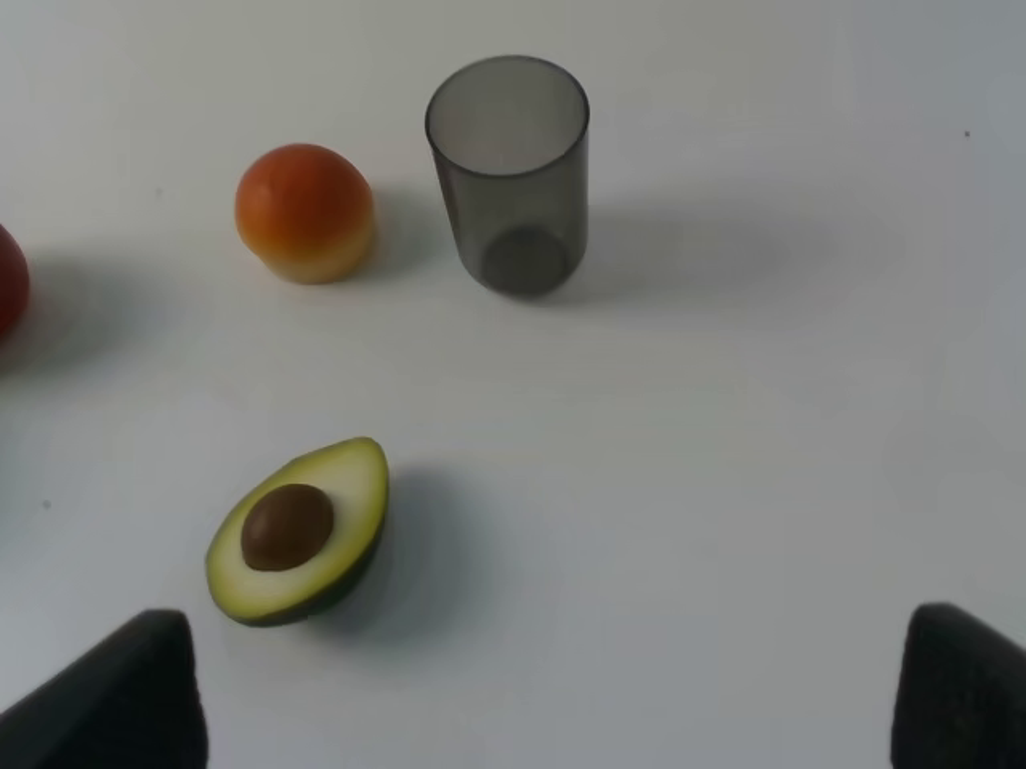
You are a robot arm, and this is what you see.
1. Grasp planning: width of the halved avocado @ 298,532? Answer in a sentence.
The halved avocado @ 298,532 is approximately 8.3 centimetres in width.
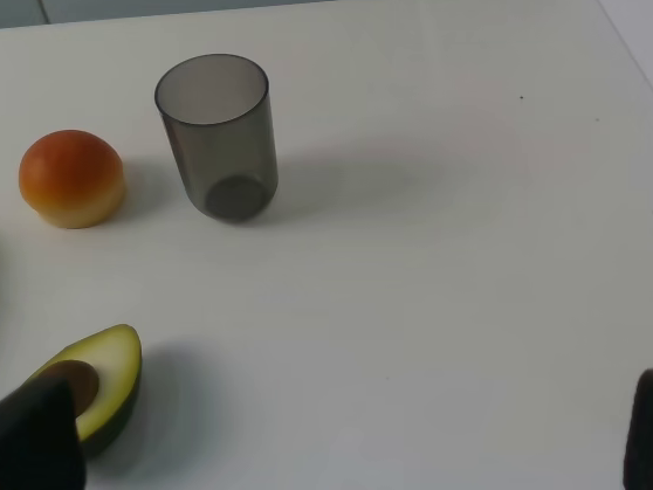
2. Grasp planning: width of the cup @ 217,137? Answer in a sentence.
The cup @ 217,137 is approximately 6.4 centimetres in width.
